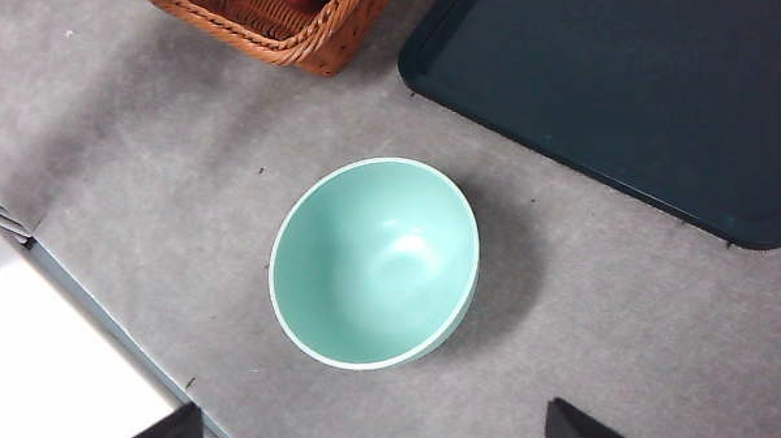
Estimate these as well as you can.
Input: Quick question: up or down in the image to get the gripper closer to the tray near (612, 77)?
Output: Up
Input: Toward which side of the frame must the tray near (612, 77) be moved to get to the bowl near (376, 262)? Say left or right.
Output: Left
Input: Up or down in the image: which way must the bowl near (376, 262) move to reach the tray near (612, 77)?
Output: Up
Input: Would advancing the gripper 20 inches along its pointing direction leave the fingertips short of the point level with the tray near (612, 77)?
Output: No
